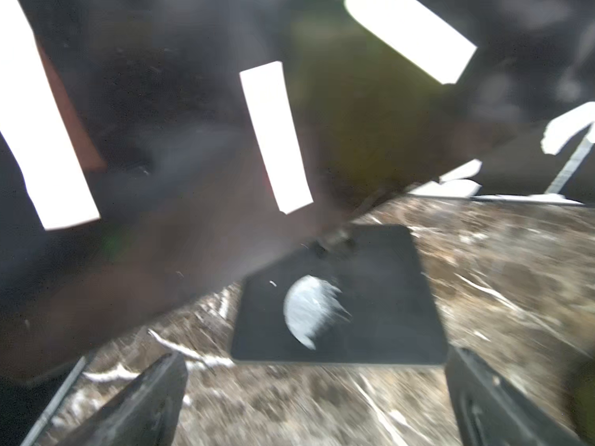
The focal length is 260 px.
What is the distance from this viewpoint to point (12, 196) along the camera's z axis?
4.60 inches

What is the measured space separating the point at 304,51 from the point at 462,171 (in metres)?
0.503

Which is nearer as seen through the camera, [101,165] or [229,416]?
[101,165]

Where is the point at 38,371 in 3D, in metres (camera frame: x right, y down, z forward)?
(-0.156, 0.083, 0.170)

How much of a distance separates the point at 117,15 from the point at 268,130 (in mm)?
74

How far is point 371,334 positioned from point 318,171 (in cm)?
22.1

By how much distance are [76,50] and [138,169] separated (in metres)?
0.048

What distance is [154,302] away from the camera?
0.180m

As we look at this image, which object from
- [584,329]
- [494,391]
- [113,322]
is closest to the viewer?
[494,391]

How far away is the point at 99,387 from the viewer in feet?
0.996

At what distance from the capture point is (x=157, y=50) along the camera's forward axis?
0.365 ft

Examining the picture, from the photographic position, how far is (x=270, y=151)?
0.156 metres

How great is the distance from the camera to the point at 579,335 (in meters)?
0.307

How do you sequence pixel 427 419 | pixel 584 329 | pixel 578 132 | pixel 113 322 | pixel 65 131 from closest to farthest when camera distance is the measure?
1. pixel 65 131
2. pixel 113 322
3. pixel 427 419
4. pixel 584 329
5. pixel 578 132

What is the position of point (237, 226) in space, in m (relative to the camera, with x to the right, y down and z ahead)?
(-0.039, 0.002, 0.176)

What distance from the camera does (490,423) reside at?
0.246 ft

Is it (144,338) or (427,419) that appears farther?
(144,338)

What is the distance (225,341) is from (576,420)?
0.366 m

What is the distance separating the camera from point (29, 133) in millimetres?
106

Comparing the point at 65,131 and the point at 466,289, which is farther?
the point at 466,289

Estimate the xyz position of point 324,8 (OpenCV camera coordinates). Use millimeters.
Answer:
(14, -102, 130)

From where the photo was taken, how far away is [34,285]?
14.3cm

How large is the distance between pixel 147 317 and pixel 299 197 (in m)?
0.127
